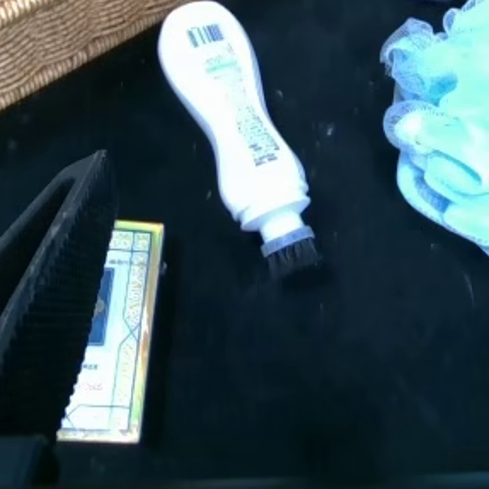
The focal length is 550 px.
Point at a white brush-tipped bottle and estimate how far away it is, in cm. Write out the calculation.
Pixel: (207, 51)
Endpoints: (183, 5), (302, 267)
Size in pixels = sqrt((302 - 183)**2 + (267 - 5)**2) = 288 px
Physical size ~ 14.8 cm
Depth = focal length * physical size / size in pixels = 550 * 14.8 / 288 = 28.3 cm
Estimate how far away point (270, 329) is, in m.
0.271
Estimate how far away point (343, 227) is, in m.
0.295
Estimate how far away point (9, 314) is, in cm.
7.6
